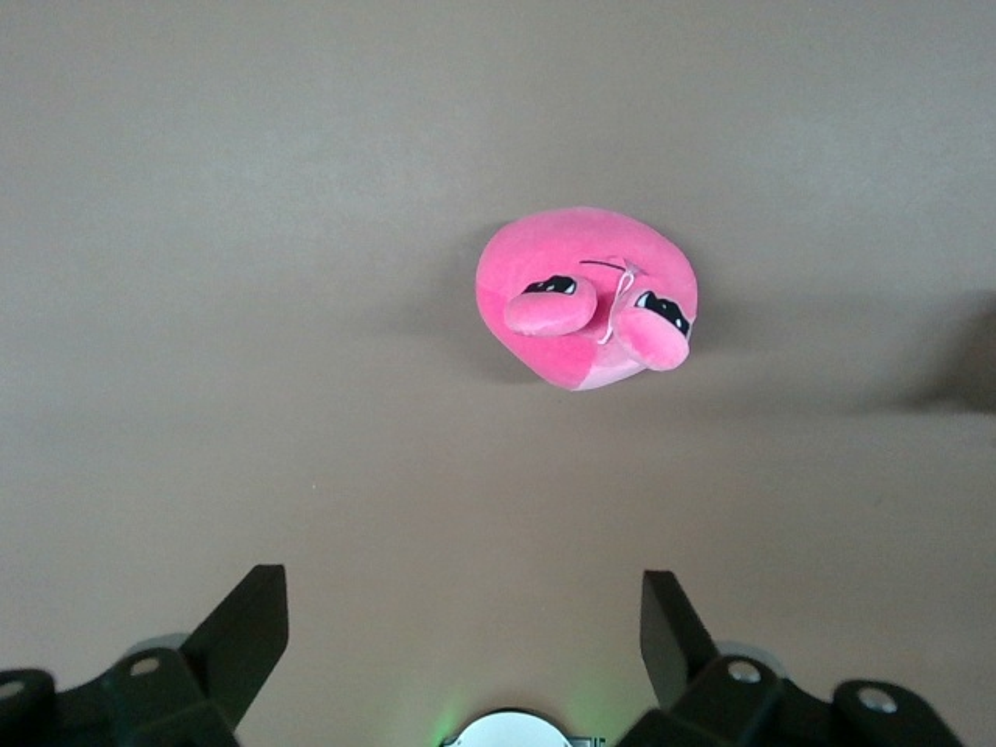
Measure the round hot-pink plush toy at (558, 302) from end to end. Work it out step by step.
Physical span ≈ 17.7 cm
Edge pixels: (485, 320), (692, 270)
Apparent span = √((692 - 485)² + (320 - 270)²) = 213 px
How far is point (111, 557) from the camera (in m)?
0.678
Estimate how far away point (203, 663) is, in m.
0.115
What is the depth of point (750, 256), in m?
0.557
